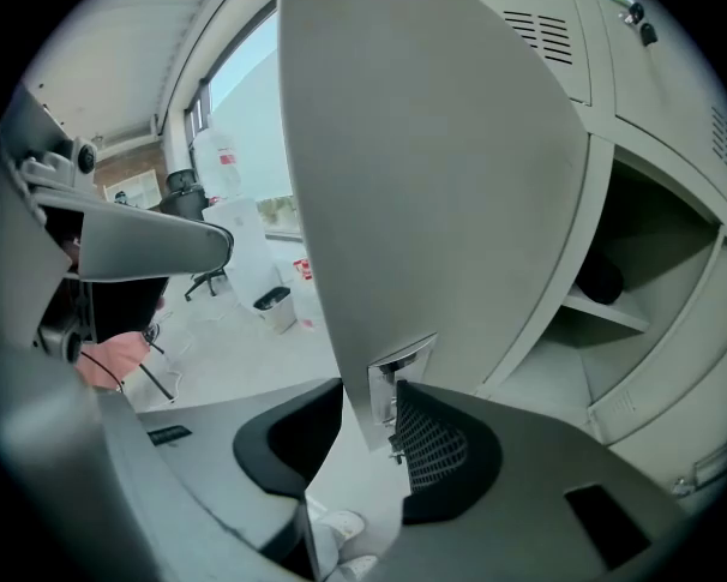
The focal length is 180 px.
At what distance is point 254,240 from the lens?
1.100m

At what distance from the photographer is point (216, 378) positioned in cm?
86.5

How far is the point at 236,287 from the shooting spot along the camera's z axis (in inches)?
47.66

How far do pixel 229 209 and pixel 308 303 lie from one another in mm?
781

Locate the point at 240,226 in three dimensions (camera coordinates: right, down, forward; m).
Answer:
(-0.777, -0.405, 0.990)

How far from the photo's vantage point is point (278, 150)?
43.19 inches

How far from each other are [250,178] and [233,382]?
1.753 m

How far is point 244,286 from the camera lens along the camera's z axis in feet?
3.722

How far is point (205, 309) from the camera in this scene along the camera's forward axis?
139.9cm

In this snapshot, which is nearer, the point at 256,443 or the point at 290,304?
the point at 256,443

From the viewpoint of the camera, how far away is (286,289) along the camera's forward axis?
1.225 m

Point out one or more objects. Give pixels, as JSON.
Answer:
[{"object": "handle plate", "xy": [397, 370]}]

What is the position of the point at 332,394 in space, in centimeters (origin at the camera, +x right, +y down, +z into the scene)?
(-1.6, 5.3, 8.6)

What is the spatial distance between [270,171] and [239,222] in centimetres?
62.5

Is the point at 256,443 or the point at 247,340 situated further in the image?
the point at 247,340

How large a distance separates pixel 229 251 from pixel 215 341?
148.0 cm

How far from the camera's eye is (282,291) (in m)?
1.221

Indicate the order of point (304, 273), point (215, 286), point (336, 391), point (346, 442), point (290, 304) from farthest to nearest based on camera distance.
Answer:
point (215, 286) → point (290, 304) → point (304, 273) → point (346, 442) → point (336, 391)
